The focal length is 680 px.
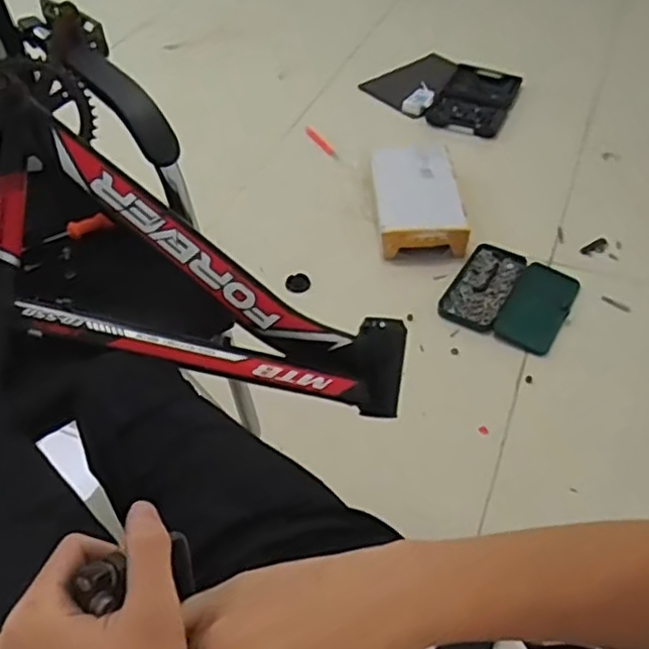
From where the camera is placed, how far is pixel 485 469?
3.974ft

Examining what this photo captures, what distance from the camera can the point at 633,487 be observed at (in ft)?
3.838

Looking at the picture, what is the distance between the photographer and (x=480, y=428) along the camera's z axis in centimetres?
126.0

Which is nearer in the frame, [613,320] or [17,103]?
[17,103]

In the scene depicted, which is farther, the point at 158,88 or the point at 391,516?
the point at 158,88

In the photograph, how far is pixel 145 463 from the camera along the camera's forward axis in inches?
23.29

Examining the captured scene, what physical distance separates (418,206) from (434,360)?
41.1 centimetres

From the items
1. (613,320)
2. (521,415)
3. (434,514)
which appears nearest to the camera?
(434,514)

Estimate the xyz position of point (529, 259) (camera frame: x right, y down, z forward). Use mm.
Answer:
(459, -145, 1518)

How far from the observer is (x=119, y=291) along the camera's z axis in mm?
866

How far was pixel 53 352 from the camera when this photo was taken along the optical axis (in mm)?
732

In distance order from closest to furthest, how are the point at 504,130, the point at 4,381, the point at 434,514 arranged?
1. the point at 4,381
2. the point at 434,514
3. the point at 504,130

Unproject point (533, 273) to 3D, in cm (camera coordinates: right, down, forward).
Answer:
(45.9, -11.2, 148.9)

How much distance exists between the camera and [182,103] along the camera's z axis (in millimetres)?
2183

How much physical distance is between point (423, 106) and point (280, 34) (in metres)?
0.722

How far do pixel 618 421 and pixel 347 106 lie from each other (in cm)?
115.0

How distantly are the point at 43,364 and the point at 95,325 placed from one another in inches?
2.77

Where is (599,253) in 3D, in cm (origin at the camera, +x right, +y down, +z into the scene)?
(62.8, -16.3, 155.3)

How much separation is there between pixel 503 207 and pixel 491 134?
1.022ft

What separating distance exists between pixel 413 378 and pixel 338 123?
0.881m

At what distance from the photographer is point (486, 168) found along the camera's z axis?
1695 mm

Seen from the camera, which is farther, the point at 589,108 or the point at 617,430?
the point at 589,108

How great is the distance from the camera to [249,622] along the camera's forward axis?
30.9 centimetres
